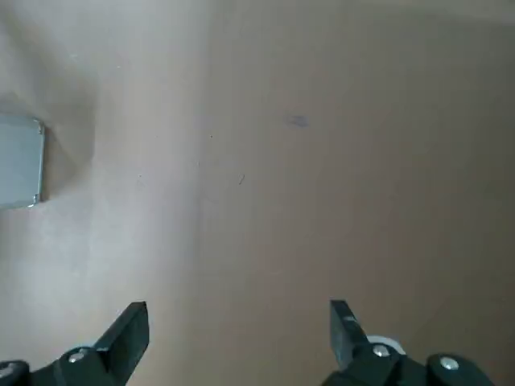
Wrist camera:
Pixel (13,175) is 3.0 in above the table.
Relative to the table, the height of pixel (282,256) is 0.0 in.
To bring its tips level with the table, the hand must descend 17.3 in.
